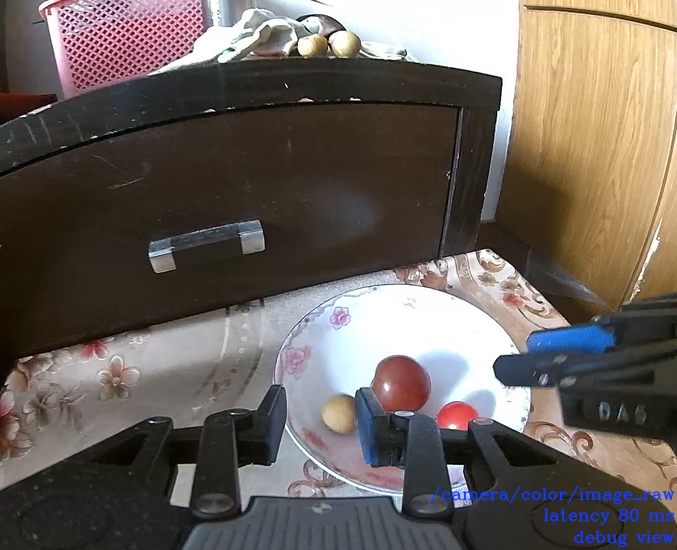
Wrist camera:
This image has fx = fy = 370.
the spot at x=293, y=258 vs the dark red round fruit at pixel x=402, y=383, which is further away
The spot at x=293, y=258.
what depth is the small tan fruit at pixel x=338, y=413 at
Roughly 0.228 m.
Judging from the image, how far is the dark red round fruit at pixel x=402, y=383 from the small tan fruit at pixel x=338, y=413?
Roughly 0.047 m.
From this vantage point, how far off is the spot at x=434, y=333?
Roughly 0.300 m.
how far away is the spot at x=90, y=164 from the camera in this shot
Roughly 0.212 m.
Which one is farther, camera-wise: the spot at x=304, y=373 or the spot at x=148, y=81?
The spot at x=304, y=373.
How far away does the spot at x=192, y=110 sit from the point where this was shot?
Roughly 0.222 m.
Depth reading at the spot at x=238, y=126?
Roughly 0.243 m.
